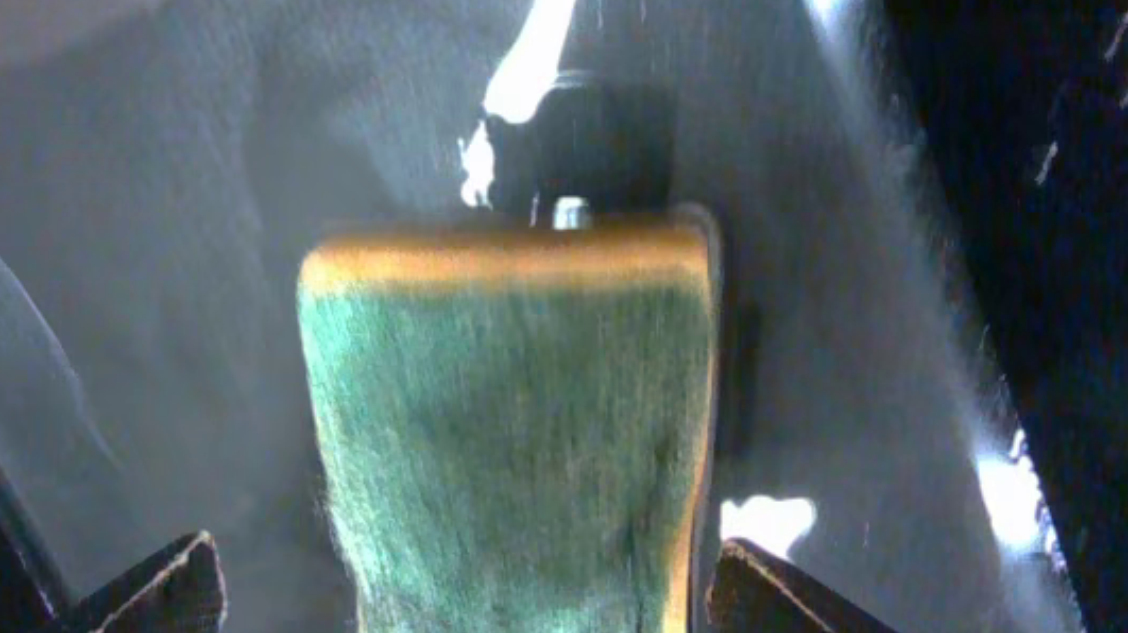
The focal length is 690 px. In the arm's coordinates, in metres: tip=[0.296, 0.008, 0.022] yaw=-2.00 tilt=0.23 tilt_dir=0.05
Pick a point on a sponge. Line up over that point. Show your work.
Sponge: at (513, 430)
Going straight down, the gripper lands at: (464, 558)
Gap right in the image ≈ 0.006 m
Gap up in the image ≈ 0.019 m
Image right, in the arm's axes = (cos(yaw), sin(yaw)) = (cos(-2.00), sin(-2.00)) = (-0.416, -0.909)
Image up, in the arm's axes = (-sin(yaw), cos(yaw)) = (0.909, -0.416)
Move = gap right · image right + gap up · image up = 0.006 · (-0.416, -0.909) + 0.019 · (0.909, -0.416) = (0.015, -0.013) m
Target = tip + move = (0.296, 0.008) + (0.015, -0.013) = (0.311, -0.005) m
Length of the move = √(0.015² + (-0.013)²) = 0.01985 m
Lined up already (within 0.02 m)? 0.01985 < 0.02, so yes
